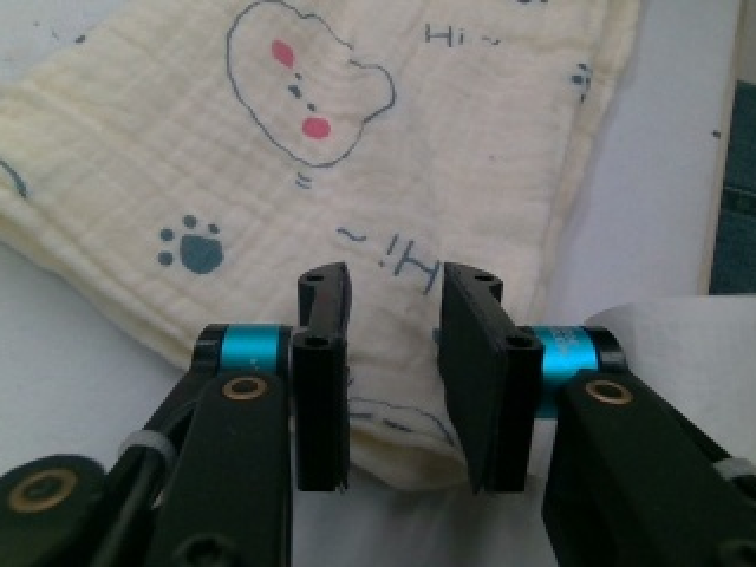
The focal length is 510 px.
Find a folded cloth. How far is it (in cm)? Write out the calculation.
Location: (317, 178)
Edges: (76, 47), (550, 260)
Apparent size = sqrt((550 - 76)^2 + (260 - 47)^2) = 520 px
Physical size: about 13.5 cm
Distance from the camera = focal length * physical size / apparent size = 510 * 13.5 / 520 = 13.2 cm
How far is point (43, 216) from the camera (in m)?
0.113
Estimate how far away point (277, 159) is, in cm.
14.1
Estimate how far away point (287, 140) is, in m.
0.145
